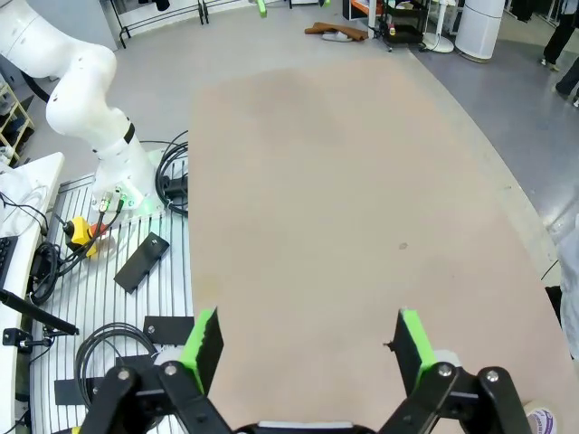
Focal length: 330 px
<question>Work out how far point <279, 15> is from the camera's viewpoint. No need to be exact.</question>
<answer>Roughly 120 inches.</answer>
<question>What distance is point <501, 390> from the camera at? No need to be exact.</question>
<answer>Roughly 3 inches.</answer>
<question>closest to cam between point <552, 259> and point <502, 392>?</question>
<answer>Point <502, 392>.</answer>
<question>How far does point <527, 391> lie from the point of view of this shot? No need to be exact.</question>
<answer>Roughly 14 inches.</answer>
